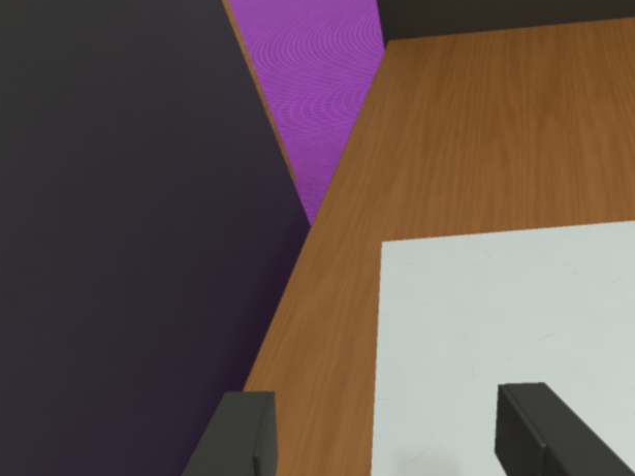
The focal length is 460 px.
Prompt: If I drew a straight line from the spot at <487, 149> to the spot at <595, 106>, how long would it be?
(A) 25.6 centimetres (B) 8.8 centimetres (C) 15.0 centimetres
Response: (C)

Prompt: quick q: the spot at <123, 185> farther from cam than the spot at <385, 35>?
(A) Yes (B) No
Response: (B)

Prompt: Distance of the spot at <114, 152> from the lens?
(A) 37.5 centimetres (B) 68.4 centimetres
Response: (B)

Prompt: how far away is the spot at <595, 106> from the camera in this shot
(A) 114.0 centimetres (B) 56.6 centimetres
Response: (B)

